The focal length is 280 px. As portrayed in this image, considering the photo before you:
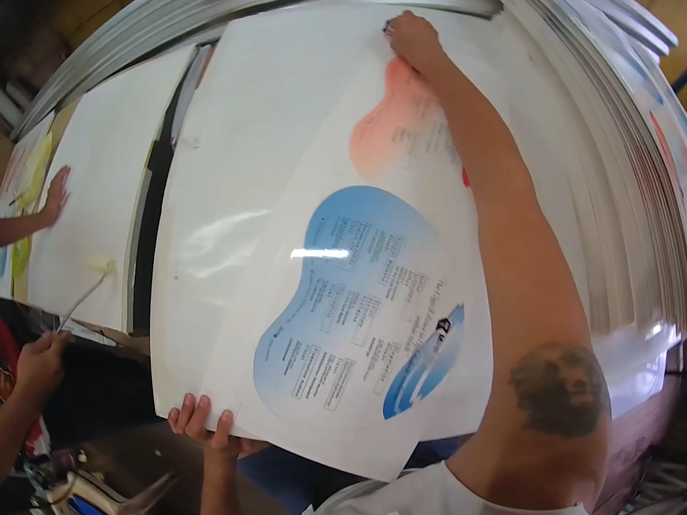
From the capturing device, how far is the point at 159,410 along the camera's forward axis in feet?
0.966

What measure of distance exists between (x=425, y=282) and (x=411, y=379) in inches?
4.60

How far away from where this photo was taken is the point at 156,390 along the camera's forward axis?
30.1 cm

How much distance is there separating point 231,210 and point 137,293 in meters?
0.266

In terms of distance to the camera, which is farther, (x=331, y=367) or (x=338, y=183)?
(x=338, y=183)

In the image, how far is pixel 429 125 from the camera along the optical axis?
36.6cm

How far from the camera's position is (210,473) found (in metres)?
0.309

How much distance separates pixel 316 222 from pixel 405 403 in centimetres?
24.3

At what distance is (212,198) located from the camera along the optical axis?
0.350m

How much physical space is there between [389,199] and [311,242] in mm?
112

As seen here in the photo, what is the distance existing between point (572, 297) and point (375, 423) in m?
0.250

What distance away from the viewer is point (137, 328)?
0.394 meters

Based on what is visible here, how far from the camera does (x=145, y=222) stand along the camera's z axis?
0.427 m

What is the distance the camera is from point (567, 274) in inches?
7.38

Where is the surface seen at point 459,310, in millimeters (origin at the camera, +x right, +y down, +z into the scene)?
(139, 63, 312)

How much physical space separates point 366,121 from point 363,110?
0.059 feet

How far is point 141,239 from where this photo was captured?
41.8 centimetres

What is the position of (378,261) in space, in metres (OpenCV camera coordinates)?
(0.041, 0.004, 0.330)

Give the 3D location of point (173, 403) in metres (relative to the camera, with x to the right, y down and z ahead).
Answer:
(-0.234, 0.202, 0.297)

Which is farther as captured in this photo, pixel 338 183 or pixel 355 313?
pixel 338 183
